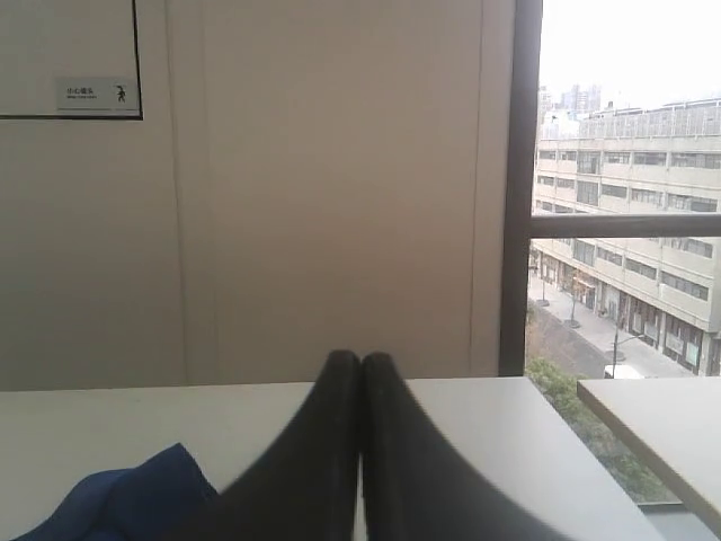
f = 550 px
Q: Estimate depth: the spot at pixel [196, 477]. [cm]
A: roughly 44.1 cm
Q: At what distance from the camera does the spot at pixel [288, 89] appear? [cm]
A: roughly 92.2 cm
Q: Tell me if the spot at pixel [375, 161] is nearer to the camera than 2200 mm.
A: yep
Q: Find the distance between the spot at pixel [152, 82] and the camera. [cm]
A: roughly 90.3 cm
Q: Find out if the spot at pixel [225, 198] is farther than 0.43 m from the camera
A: yep
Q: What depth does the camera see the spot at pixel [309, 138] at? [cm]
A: roughly 94.2 cm
